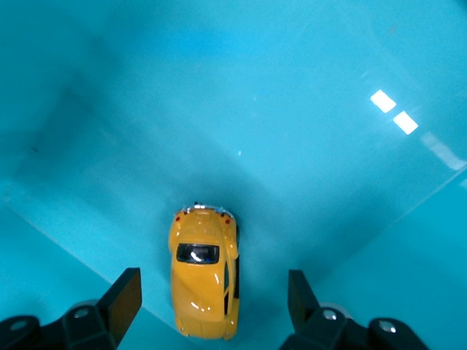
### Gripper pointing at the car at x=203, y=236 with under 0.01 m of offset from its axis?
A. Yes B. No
B. No

